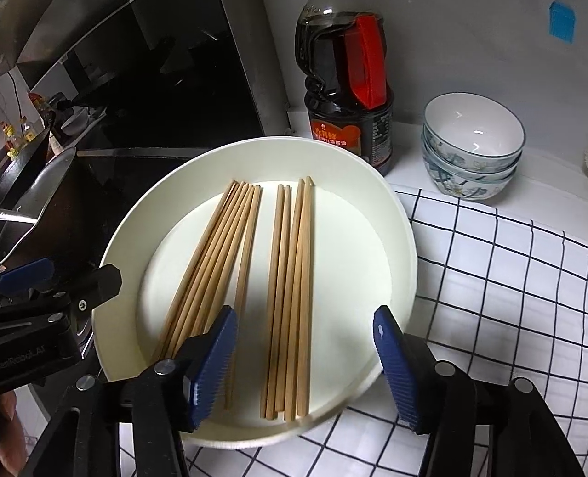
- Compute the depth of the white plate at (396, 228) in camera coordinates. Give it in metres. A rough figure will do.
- ~0.21 m
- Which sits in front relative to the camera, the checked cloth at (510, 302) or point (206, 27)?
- The checked cloth at (510, 302)
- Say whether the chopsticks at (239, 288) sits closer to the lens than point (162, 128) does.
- Yes
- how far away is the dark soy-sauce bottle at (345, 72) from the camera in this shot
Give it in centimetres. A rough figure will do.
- ~24 cm
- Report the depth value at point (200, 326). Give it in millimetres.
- ~238 mm
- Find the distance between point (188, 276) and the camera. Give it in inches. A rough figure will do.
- ~11 in
